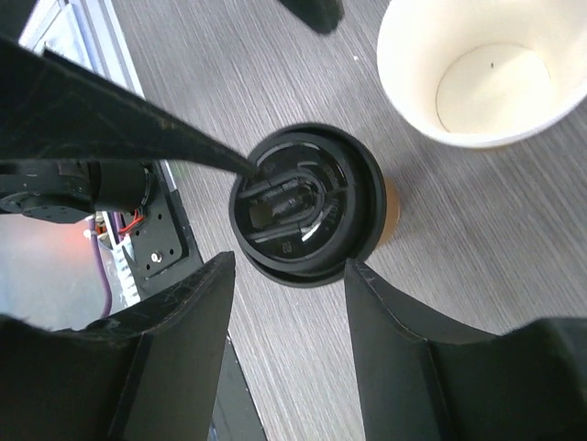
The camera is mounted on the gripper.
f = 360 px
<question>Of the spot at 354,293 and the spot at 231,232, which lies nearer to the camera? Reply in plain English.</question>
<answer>The nearer one is the spot at 354,293.</answer>
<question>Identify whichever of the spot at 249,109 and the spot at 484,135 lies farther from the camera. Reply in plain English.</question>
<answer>The spot at 249,109 sits farther back.</answer>
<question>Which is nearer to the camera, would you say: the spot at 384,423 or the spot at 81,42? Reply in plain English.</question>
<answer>It looks like the spot at 384,423 is nearer.</answer>
